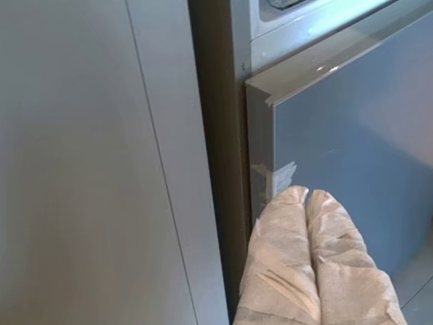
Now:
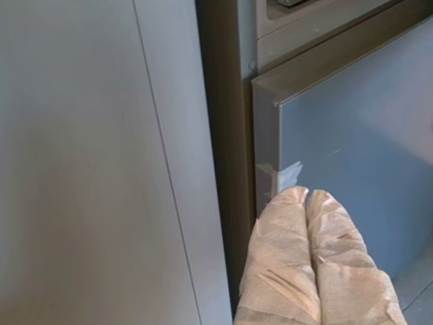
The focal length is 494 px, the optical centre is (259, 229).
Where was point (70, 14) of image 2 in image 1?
[65, 17]
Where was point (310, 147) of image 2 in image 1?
[305, 148]
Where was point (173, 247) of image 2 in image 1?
[169, 248]
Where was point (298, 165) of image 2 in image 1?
[292, 165]
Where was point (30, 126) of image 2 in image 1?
[25, 128]
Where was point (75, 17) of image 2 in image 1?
[69, 20]
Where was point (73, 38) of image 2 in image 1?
[68, 41]
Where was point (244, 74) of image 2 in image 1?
[238, 75]
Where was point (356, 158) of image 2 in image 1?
[350, 158]
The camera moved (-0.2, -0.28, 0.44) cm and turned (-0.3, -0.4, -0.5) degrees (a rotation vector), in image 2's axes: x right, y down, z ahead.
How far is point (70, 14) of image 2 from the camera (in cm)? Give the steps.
Same point in image 1: (65, 17)
Lens distortion: small
Corrected for the turn = (65, 17) rotated by (0.3, 0.4, 0.5) degrees = (70, 13)
Shift in y = 13 - 14 = -1 px, too small to triangulate
Estimated depth ≈ 40.1 cm
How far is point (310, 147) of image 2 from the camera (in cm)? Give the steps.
Same point in image 1: (305, 148)
Lens distortion: small
Corrected for the turn = (305, 148) rotated by (0.3, 0.4, 0.5) degrees = (309, 146)
Shift in x = 309 - 310 = -1 px, too small to triangulate
Estimated depth ≈ 62.9 cm
